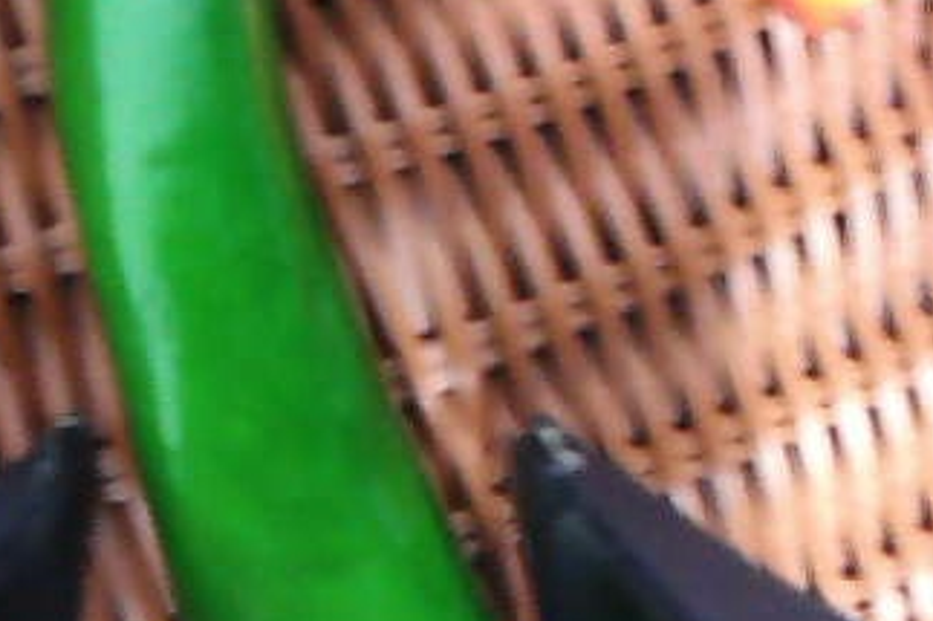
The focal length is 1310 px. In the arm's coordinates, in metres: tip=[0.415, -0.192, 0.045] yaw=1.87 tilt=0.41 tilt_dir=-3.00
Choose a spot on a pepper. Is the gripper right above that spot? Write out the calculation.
Pepper: pixel (232, 255)
Spot straight below the gripper: (317, 513)
Gap right in the picture ≈ -0.008 m
Gap up in the picture ≈ 0.024 m
Picture right, in the arm's axes = (cos(yaw), sin(yaw)) = (cos(1.87), sin(1.87)) = (-0.295, 0.956)
Picture up, in the arm's axes = (-sin(yaw), cos(yaw)) = (-0.956, -0.295)
Move = gap right · picture right + gap up · picture up = -0.008 · (-0.295, 0.956) + 0.024 · (-0.956, -0.295) = (-0.021, -0.015) m
Goal = tip + move = (0.415, -0.192) + (-0.021, -0.015) = (0.394, -0.207) m
Length of the move = √((-0.021)² + (-0.015)²) = 0.026 m
Lined up (within 0.02 m)? 0.026 ≥ 0.02, so no
